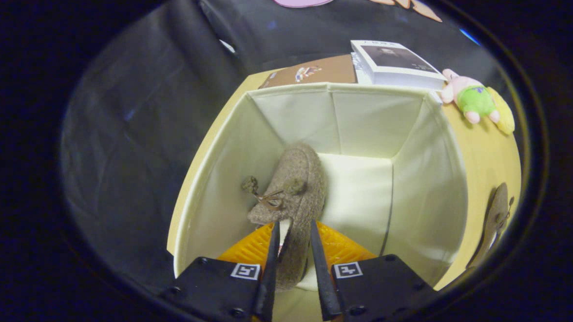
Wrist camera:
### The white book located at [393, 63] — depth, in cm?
Somewhere near 19.5 cm.

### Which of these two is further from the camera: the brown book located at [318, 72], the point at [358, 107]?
The more distant is the brown book located at [318, 72].

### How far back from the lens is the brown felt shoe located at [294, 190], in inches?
About 6.3 in from the camera.

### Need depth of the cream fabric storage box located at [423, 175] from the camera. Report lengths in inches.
Roughly 4.0 in.

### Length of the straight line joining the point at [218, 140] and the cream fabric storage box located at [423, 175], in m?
roughly 0.188 m

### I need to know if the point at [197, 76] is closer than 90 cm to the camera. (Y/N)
Y

